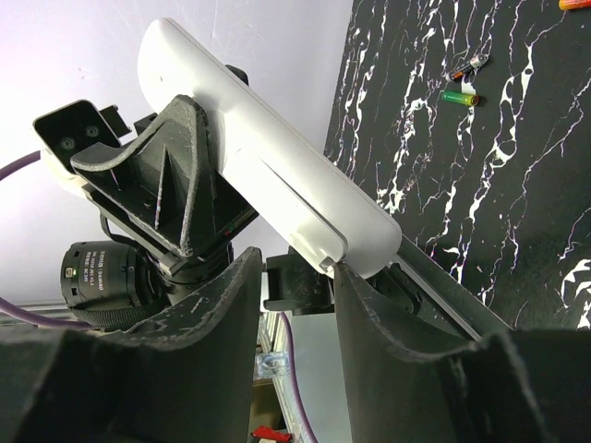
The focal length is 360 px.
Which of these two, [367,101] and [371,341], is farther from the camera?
[367,101]

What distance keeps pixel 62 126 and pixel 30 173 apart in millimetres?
489

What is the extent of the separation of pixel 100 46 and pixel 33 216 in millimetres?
330

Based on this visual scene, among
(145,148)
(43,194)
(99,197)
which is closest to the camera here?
(145,148)

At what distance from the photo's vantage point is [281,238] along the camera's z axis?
79.7cm

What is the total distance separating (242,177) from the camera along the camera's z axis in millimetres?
158

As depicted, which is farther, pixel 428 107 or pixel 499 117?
pixel 428 107

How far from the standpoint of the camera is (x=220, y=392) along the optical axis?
6.2 cm

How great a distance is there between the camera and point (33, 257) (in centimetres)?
68.5

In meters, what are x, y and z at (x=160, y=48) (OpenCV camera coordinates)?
(-0.058, -0.073, 0.148)

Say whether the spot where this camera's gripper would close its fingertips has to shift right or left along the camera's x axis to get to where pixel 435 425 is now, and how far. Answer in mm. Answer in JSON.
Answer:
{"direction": "right", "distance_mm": 24}

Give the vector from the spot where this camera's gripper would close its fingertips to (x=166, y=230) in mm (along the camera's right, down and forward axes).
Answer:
(-68, -17, 40)

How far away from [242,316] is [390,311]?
1.57 inches

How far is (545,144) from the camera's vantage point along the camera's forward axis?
0.281m

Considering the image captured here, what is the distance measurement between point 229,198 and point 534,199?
245 mm

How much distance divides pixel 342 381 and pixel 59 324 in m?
0.445

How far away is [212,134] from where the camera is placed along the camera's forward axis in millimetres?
154

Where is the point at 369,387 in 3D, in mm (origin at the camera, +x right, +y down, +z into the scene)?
(17, 39, 88)

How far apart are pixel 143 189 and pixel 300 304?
0.261 meters

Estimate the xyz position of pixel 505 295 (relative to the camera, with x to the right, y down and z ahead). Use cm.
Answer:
(18.0, 6.2, 31.3)

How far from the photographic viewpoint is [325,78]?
65.3 cm

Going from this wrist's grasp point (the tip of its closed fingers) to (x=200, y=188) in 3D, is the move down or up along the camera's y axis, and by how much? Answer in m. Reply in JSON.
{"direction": "up", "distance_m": 0.036}

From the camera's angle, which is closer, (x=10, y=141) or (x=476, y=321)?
(x=476, y=321)

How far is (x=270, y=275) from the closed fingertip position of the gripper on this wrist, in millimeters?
304

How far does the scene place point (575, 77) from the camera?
260mm

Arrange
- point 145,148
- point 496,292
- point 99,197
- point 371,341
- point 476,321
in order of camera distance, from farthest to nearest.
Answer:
point 476,321, point 496,292, point 99,197, point 145,148, point 371,341

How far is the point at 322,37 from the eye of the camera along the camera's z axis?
61.9 cm
